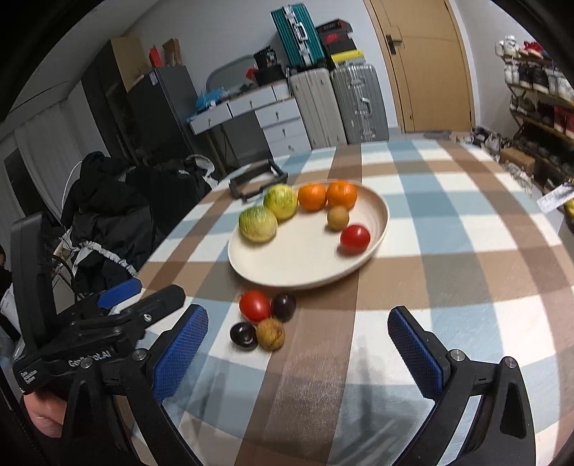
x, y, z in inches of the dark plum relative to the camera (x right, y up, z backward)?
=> (-0.5, -2.2, -8.0)
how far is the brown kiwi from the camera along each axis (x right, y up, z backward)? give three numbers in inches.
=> (-0.9, -2.9, -7.0)
